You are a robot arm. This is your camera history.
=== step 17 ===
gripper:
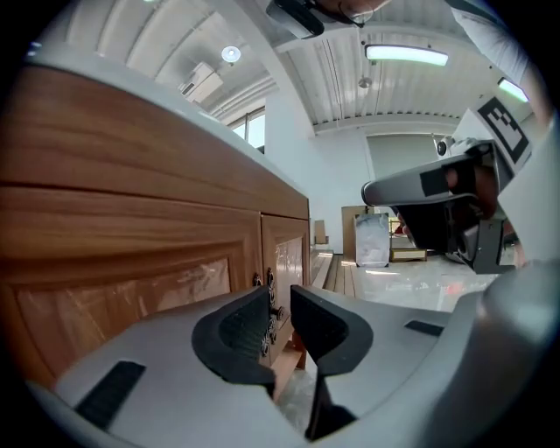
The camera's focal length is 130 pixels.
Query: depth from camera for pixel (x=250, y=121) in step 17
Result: 13.7 feet.
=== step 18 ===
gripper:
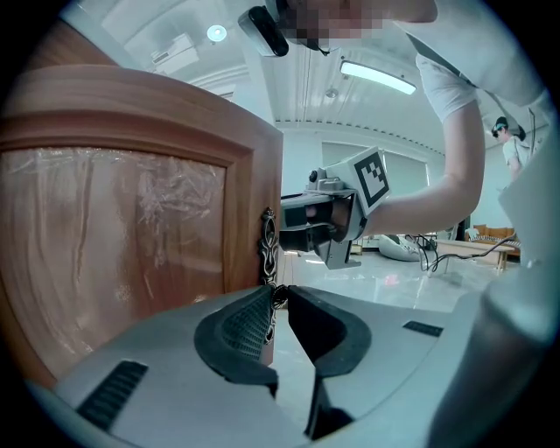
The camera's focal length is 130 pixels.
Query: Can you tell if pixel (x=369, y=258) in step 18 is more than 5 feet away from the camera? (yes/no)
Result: Yes.
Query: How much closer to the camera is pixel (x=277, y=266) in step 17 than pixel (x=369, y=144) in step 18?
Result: 8.6 feet.
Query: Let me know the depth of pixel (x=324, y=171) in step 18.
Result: 0.6 feet.
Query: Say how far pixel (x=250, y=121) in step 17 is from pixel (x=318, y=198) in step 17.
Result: 13.1 feet.
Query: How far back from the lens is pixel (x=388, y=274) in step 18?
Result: 4.7 feet.
